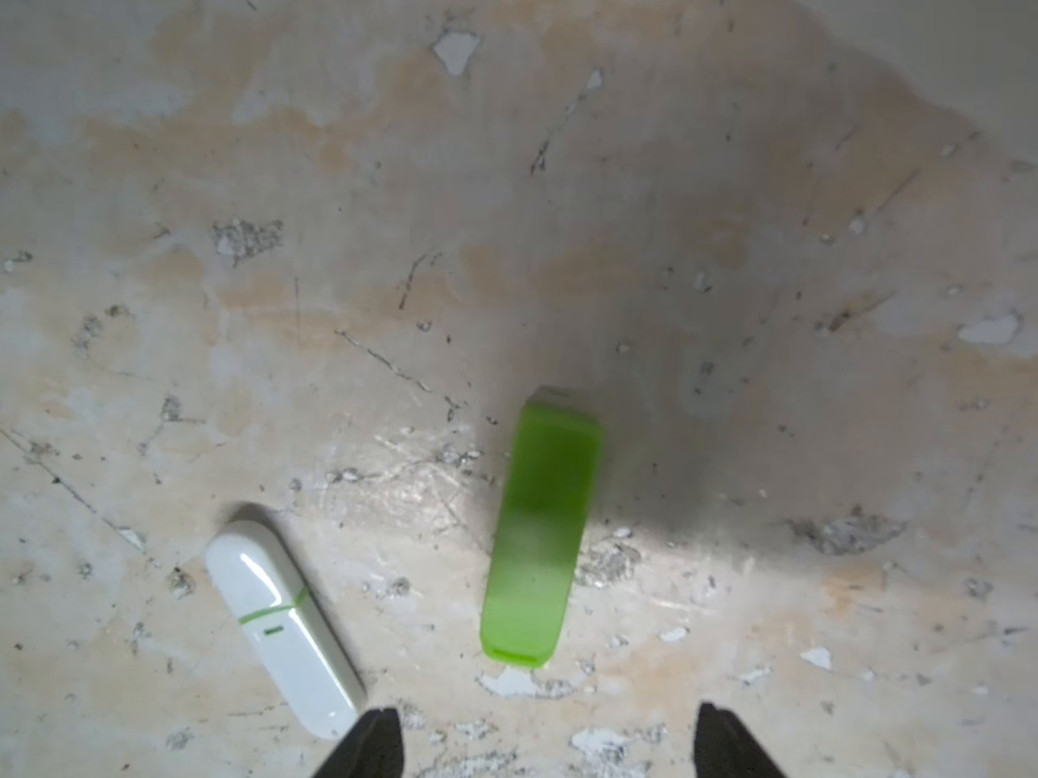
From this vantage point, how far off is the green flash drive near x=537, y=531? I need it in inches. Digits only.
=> 4.4
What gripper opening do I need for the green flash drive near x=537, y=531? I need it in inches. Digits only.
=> 0.7
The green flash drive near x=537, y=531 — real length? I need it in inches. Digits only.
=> 2.2
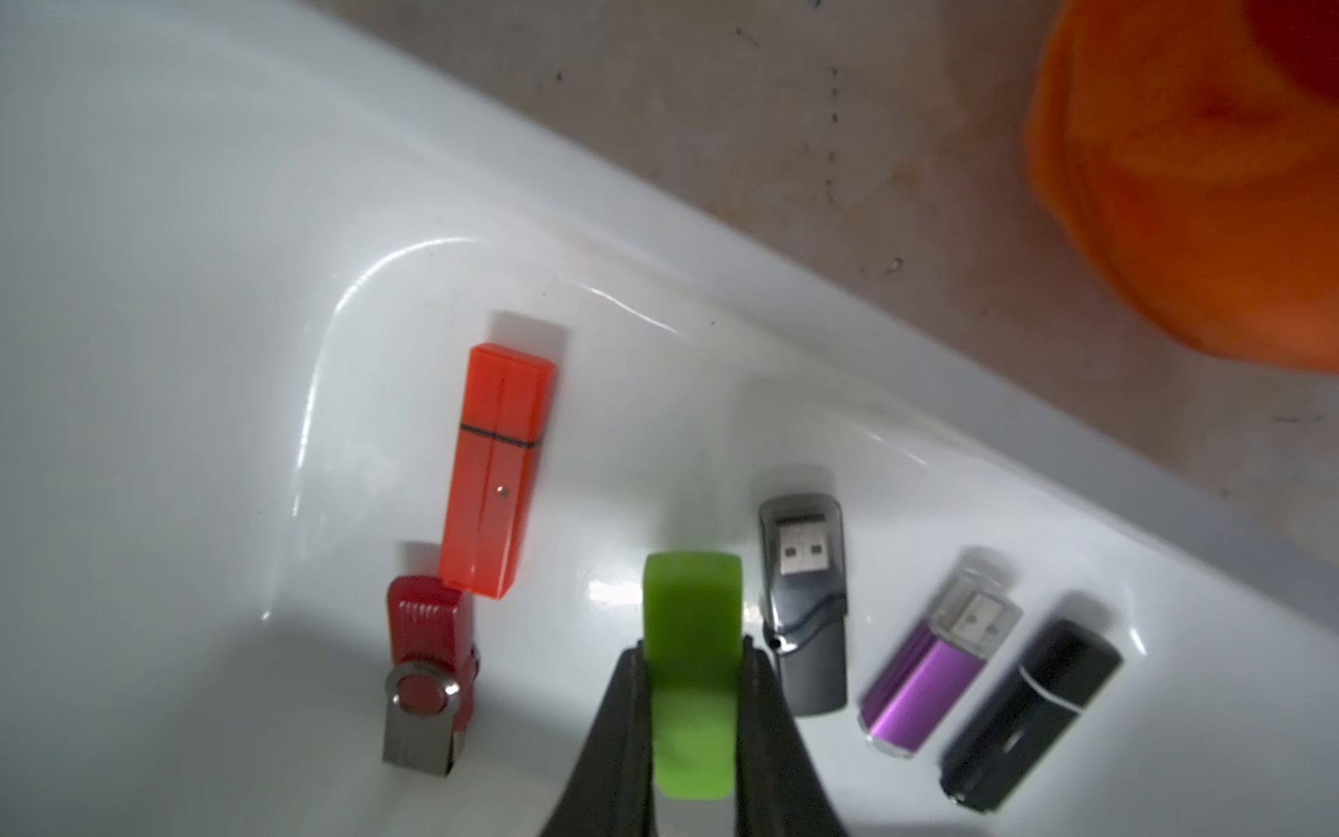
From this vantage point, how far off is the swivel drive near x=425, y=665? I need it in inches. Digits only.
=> 4.6
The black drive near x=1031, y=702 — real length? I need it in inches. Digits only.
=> 2.3
